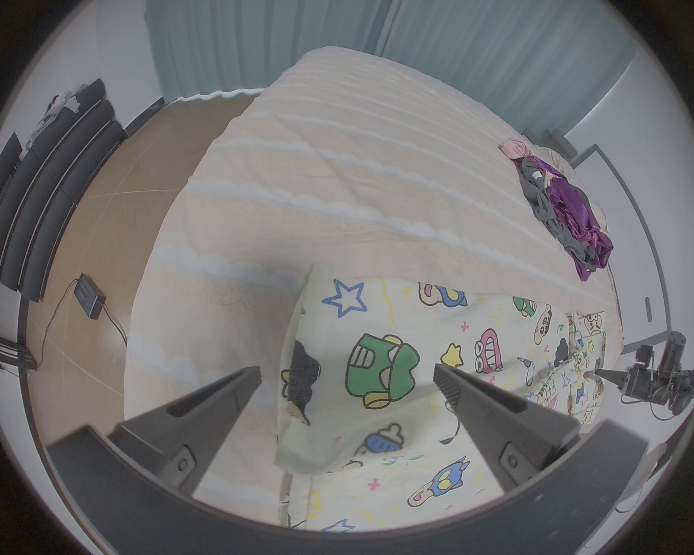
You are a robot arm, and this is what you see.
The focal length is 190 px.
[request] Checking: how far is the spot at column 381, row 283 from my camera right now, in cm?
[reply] 12.6 centimetres.
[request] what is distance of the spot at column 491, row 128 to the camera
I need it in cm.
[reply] 44.5 centimetres.
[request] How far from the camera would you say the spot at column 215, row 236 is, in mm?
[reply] 129 millimetres.
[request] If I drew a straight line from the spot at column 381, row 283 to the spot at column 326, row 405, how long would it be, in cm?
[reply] 8.5 centimetres.
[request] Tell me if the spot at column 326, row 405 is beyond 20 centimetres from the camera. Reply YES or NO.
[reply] NO.
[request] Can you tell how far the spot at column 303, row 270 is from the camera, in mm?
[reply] 134 millimetres.
